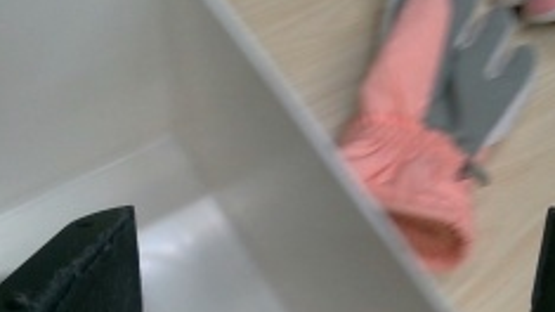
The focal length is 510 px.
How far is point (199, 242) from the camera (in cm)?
28.8
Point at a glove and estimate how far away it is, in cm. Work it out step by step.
Pixel: (402, 150)
Endpoints: (359, 104), (485, 136)
Span in the image = √((485 − 359)² + (136 − 104)²) = 130 px
Physical span ≈ 7.9 cm
Depth = focal length × physical span / span in the image = 510 × 7.9 / 130 = 31.0 cm
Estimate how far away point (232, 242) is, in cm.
29.1
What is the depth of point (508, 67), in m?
0.345
